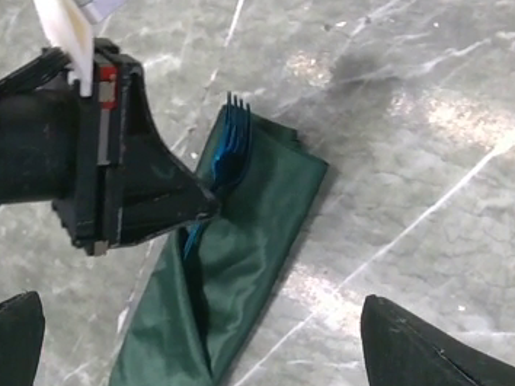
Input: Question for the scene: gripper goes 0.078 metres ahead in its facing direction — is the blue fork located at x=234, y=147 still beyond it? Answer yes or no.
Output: yes
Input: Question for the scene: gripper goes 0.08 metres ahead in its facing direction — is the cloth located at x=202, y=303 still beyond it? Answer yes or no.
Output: yes
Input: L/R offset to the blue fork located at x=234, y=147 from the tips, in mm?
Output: right: 14 millimetres
